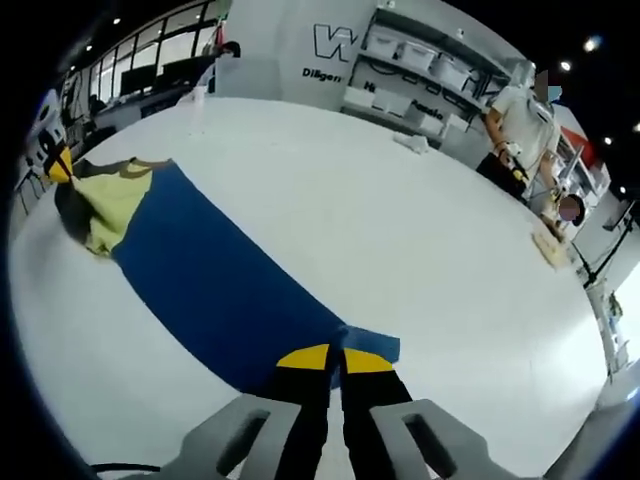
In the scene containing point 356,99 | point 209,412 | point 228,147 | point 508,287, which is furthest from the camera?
point 356,99

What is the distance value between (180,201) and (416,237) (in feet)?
1.071

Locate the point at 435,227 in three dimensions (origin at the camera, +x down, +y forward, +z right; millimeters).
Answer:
(-38, 324, 173)

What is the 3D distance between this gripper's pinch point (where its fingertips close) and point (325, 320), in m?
0.046

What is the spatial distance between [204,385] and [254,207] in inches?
8.05

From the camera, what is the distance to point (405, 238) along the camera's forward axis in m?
0.279

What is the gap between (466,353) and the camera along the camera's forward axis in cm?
17.6

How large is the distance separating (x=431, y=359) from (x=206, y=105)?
1.027m

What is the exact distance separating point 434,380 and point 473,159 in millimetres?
1951

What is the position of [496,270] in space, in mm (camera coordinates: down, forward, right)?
(37, 296, 296)

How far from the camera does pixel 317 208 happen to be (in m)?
0.274

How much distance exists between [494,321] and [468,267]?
0.311 feet

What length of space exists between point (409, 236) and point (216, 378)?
280 mm

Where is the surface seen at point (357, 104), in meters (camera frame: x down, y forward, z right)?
(-1.332, 1.597, 0.233)

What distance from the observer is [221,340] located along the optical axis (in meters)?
0.134

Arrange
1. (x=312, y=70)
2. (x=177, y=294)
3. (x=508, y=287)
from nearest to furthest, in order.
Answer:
(x=177, y=294), (x=508, y=287), (x=312, y=70)

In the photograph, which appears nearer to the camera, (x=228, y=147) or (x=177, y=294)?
(x=177, y=294)

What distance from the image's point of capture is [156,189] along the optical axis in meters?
0.217

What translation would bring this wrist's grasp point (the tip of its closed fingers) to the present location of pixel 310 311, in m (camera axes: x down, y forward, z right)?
(-0.004, 0.044, -0.029)

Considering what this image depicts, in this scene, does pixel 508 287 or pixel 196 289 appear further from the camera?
pixel 508 287

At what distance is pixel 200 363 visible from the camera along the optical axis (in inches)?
4.69

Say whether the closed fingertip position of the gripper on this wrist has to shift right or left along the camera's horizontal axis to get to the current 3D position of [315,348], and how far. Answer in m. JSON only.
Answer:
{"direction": "left", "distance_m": 0.020}

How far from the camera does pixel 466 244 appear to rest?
32.0 cm

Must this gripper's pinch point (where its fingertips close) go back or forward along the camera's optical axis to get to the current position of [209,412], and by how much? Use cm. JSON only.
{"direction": "back", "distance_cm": 3.1}

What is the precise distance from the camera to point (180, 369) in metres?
0.110

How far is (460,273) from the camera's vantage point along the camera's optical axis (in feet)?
0.860

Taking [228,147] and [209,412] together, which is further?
[228,147]
